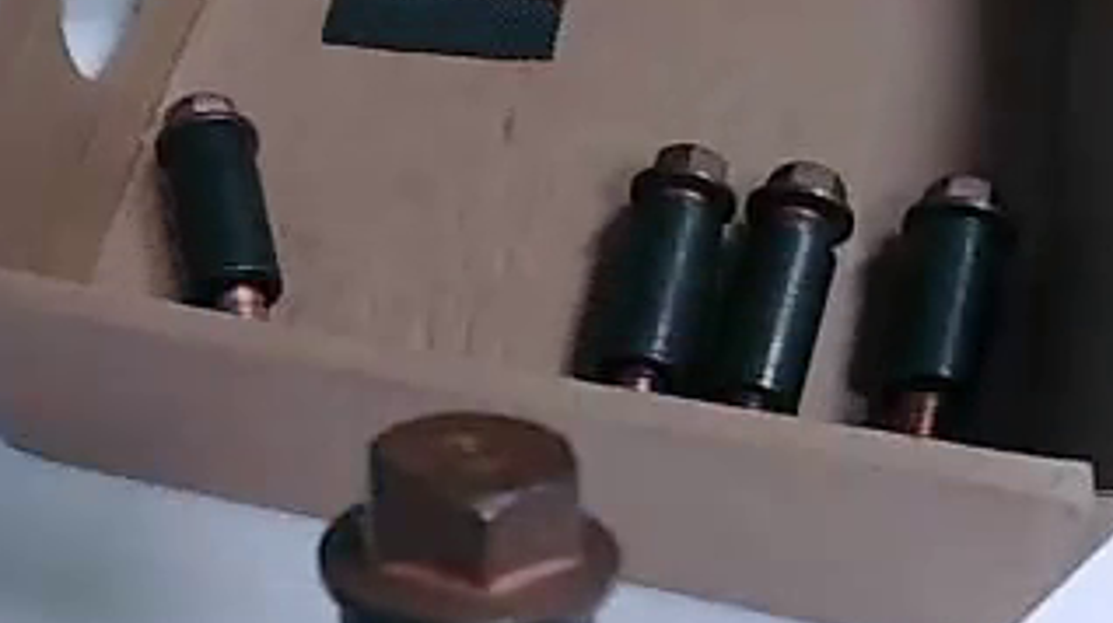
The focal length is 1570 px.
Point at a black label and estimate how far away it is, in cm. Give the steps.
Location: (442, 22)
Edge pixels: (328, 10), (558, 31)
Apparent size = sqrt((558 - 328)**2 + (31 - 10)**2) = 231 px
Actual size ~ 4.9 cm
Depth = focal length * actual size / apparent size = 1570 * 4.9 / 231 = 33.3 cm
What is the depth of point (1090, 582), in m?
0.274
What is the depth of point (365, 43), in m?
0.329
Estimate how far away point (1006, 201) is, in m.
0.304
